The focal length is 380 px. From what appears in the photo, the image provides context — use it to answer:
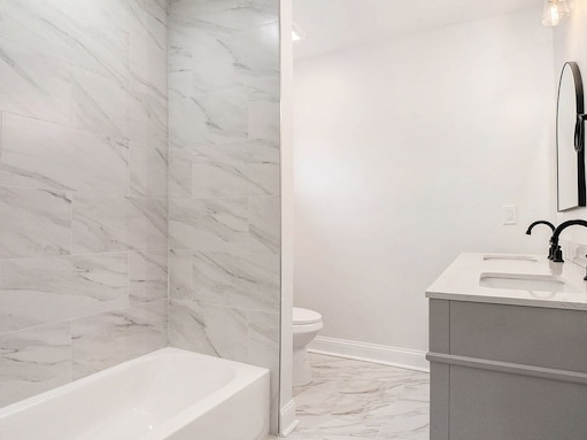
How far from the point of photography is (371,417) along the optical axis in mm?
2048

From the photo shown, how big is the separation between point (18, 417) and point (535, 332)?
1.85 meters

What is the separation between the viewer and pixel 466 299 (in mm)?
1162

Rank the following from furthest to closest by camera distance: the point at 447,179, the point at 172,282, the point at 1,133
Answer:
the point at 447,179 > the point at 172,282 > the point at 1,133

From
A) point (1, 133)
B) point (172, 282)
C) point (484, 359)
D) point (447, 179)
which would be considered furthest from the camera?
point (447, 179)

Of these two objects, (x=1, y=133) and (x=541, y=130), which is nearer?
(x=1, y=133)

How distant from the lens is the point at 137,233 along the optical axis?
2054mm

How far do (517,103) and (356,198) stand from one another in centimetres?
127

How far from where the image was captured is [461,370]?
118cm

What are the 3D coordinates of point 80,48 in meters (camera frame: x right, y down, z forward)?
(-0.98, -0.79, 1.79)

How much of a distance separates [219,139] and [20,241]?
100 centimetres

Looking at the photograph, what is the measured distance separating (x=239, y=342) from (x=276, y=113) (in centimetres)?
120

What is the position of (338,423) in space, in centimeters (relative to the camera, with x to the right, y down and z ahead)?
(24, 107, 200)

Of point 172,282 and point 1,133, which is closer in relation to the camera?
point 1,133

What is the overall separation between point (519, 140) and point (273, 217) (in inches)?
70.2

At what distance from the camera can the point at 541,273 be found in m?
1.60

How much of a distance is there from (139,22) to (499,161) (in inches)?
93.3

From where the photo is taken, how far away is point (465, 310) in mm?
1169

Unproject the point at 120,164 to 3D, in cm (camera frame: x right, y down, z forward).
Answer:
(-88, -28, 196)

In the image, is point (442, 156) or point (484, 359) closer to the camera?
point (484, 359)

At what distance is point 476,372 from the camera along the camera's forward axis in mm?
1158

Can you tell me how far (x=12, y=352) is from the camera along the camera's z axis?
1.55 meters

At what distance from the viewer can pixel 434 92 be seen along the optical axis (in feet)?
8.95
